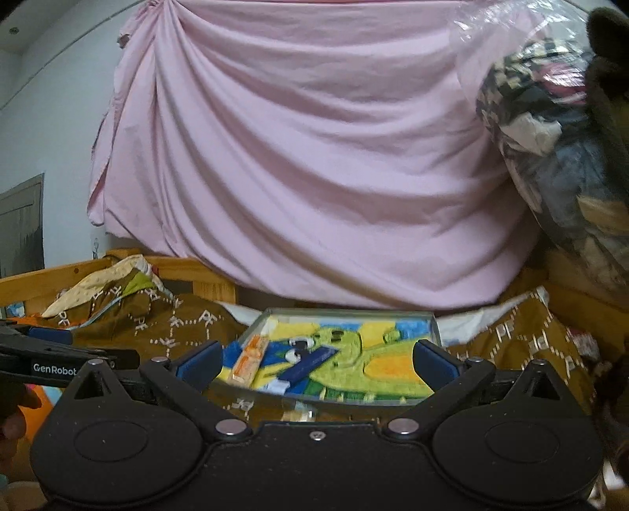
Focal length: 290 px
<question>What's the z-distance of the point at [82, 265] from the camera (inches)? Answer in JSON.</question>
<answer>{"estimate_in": 22.6}</answer>
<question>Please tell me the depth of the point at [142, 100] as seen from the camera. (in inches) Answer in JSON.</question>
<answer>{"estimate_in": 24.4}</answer>
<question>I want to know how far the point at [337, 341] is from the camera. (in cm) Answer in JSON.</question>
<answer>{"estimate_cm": 54.9}</answer>
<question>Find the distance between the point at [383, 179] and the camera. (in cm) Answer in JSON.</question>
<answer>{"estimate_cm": 58.5}</answer>
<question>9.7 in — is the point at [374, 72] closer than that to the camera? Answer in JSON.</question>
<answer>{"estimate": false}</answer>
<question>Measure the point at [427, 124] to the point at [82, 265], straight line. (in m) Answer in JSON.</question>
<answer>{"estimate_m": 0.909}</answer>
